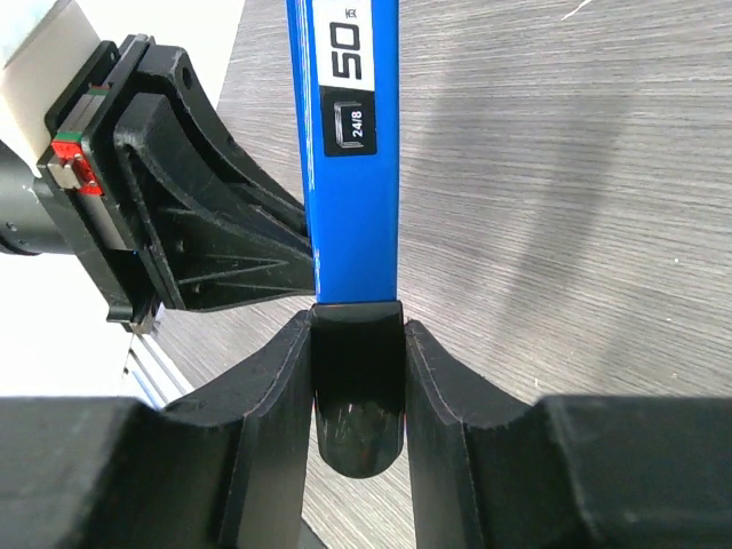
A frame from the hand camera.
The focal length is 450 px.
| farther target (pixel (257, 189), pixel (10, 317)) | pixel (10, 317) |
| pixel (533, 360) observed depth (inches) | 9.0 |
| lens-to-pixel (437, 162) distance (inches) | 11.4 |
